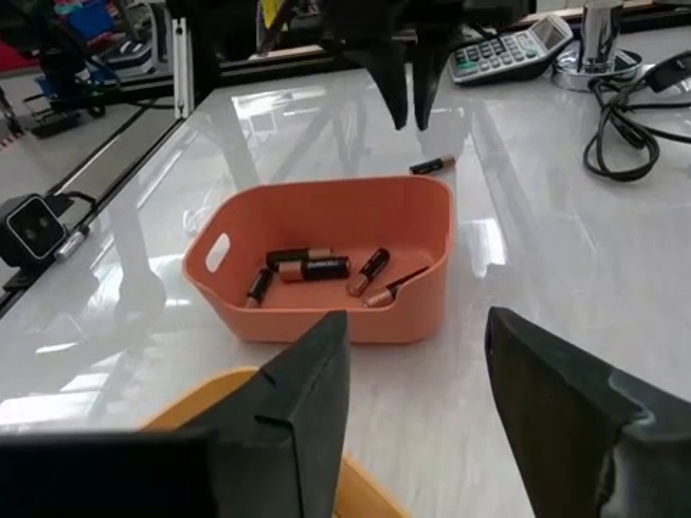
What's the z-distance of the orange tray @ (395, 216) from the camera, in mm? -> ~316 millimetres.
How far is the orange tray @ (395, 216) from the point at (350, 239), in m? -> ~0.038 metres.
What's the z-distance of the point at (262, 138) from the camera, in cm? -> ~55.2 centimetres.
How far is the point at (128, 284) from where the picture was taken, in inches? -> ~14.6 inches.
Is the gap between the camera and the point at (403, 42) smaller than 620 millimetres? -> Yes.
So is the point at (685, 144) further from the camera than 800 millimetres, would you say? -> No.
